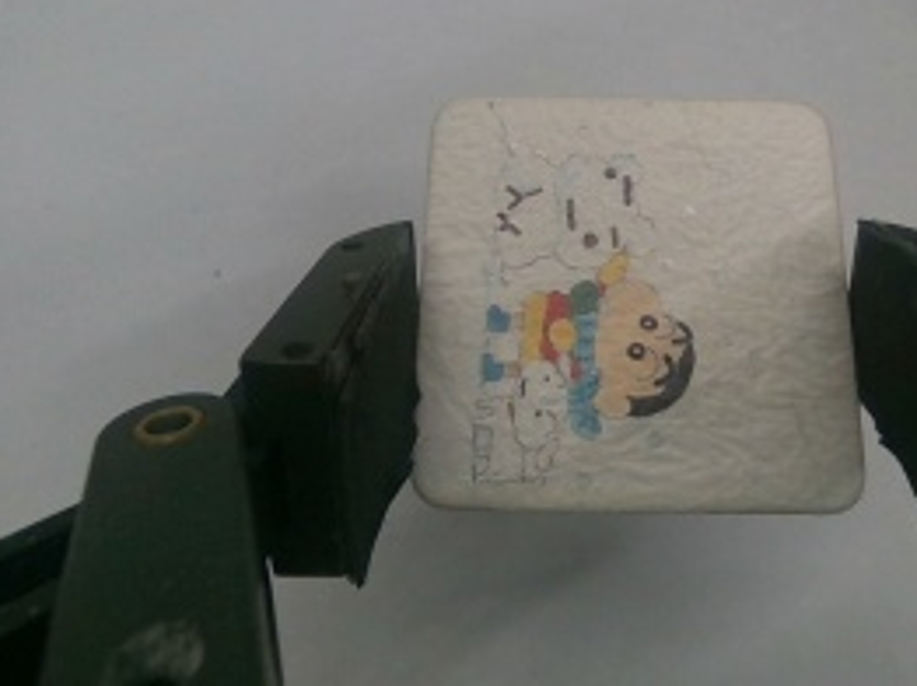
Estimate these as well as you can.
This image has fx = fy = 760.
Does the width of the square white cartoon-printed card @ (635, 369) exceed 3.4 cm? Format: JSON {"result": true}
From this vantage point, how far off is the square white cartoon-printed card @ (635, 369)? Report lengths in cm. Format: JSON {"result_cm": 8.7}
